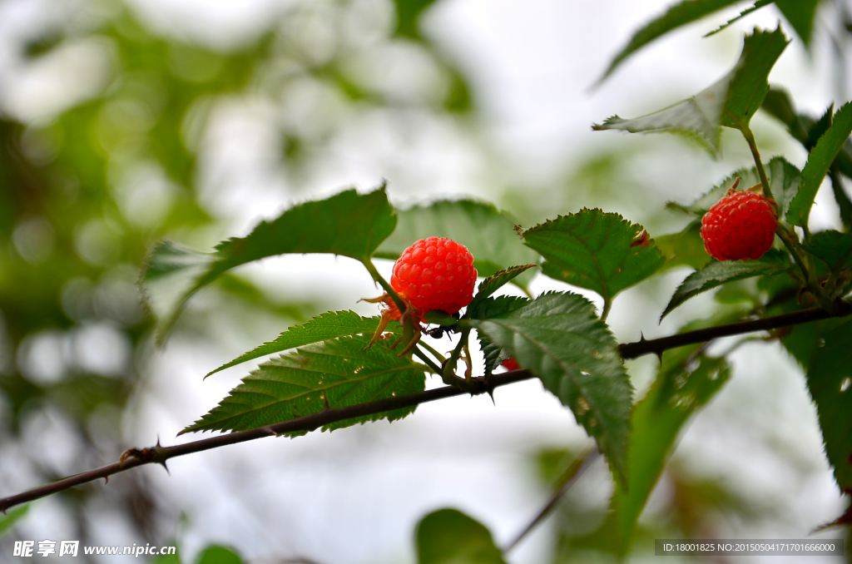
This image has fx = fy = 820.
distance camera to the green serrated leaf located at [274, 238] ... 5 inches
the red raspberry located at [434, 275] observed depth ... 6 inches
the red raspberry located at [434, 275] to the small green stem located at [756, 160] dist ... 2 inches
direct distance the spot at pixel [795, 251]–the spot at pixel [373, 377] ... 3 inches
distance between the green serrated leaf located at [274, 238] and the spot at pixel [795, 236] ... 4 inches
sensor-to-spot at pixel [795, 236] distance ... 6 inches
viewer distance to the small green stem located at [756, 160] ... 6 inches
